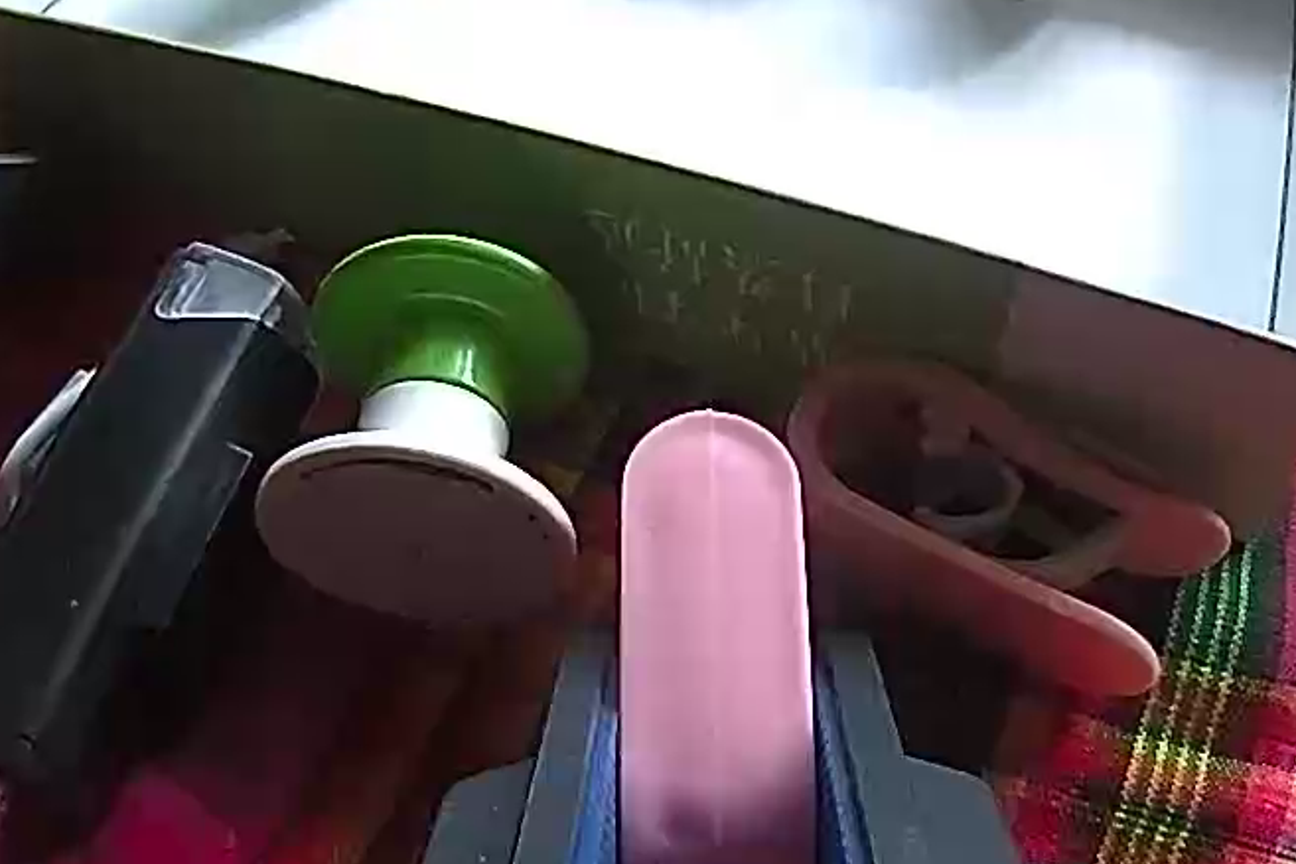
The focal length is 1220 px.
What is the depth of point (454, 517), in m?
0.117
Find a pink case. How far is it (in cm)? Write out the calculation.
Position in the image: (715, 565)
Opposite edges: (620, 661), (810, 657)
Apparent size = sqrt((810 - 620)^2 + (661 - 657)^2) = 190 px
Actual size: about 1.7 cm
Depth = focal length * actual size / apparent size = 1220 * 1.7 / 190 = 10.9 cm
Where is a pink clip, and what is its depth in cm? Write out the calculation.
Position in the image: (979, 448)
Opposite edges: (935, 620), (1040, 428)
Apparent size = sqrt((1040 - 935)^2 + (620 - 428)^2) = 219 px
Actual size: about 2.4 cm
Depth = focal length * actual size / apparent size = 1220 * 2.4 / 219 = 13.4 cm
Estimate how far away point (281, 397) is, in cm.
13.5
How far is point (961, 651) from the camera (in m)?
0.132
